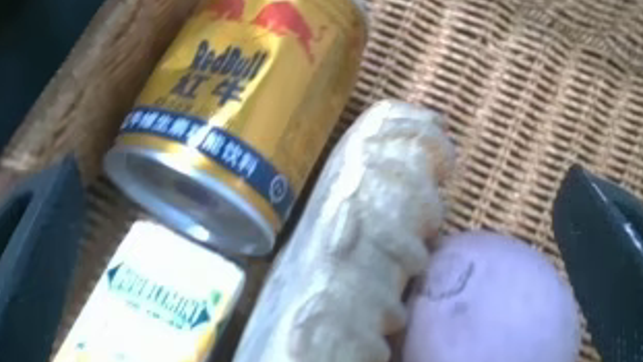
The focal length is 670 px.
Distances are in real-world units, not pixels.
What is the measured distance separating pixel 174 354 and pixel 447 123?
156 millimetres

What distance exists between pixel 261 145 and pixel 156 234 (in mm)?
44

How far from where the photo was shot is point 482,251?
228mm

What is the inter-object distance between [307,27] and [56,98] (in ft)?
0.276

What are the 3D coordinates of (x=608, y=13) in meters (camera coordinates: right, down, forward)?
(0.123, -0.071, 0.302)

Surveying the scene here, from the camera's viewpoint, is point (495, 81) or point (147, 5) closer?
point (147, 5)

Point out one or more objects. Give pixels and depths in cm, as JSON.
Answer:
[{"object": "roll", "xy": [333, 315], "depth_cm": 19.4}]

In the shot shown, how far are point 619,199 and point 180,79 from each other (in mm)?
143

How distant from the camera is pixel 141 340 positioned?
0.649 ft

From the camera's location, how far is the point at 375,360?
0.201m

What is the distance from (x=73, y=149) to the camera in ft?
0.720

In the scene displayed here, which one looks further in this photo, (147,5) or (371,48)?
(371,48)

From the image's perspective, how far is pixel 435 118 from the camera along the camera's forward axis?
225 mm

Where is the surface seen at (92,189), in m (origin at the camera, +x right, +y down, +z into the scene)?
(-0.088, 0.003, 0.252)

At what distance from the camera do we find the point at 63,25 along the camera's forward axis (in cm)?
28.2

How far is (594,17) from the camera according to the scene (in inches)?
12.07

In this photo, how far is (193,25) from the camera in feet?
0.757

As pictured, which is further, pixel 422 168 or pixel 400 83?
pixel 400 83
